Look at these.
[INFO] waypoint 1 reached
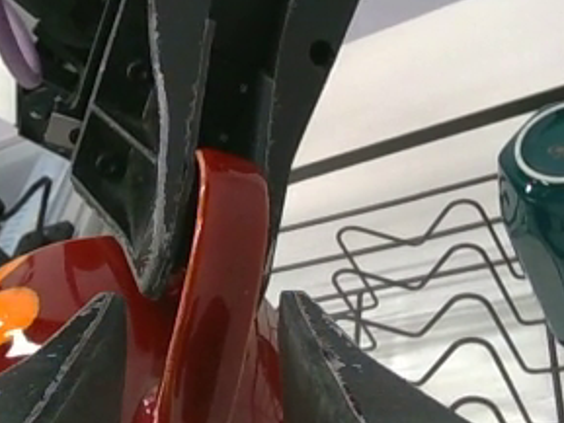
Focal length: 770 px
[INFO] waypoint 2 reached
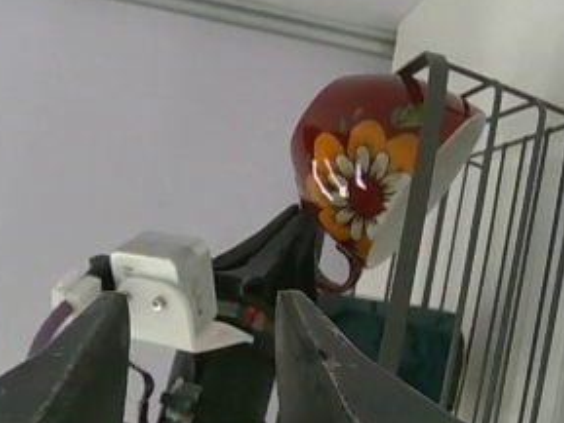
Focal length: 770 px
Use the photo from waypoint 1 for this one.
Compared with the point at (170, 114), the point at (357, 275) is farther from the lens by 13.2 in.
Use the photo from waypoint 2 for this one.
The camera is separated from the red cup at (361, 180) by 16.3 in.
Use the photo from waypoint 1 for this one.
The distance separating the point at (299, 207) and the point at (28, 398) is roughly 20.4 in.
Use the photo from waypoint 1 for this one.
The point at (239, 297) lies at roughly 6.6 in from the camera.
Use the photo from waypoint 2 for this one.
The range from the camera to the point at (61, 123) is 38.3 in.
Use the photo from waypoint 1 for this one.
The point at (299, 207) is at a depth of 23.7 in.
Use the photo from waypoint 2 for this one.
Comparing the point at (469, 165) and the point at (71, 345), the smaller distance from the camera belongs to the point at (71, 345).
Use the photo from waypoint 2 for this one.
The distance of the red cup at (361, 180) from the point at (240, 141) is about 23.6 in.
